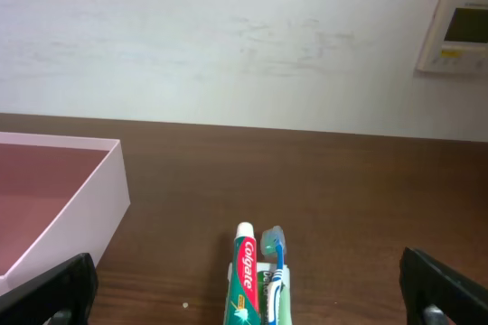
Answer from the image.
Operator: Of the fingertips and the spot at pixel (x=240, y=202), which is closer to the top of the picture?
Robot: the spot at pixel (x=240, y=202)
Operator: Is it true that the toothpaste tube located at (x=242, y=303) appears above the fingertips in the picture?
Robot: no
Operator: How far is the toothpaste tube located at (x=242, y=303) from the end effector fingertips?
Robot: about 5.6 inches
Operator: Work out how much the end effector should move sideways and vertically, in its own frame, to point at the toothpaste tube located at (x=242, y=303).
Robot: 0.2 inches right / 4.5 inches down
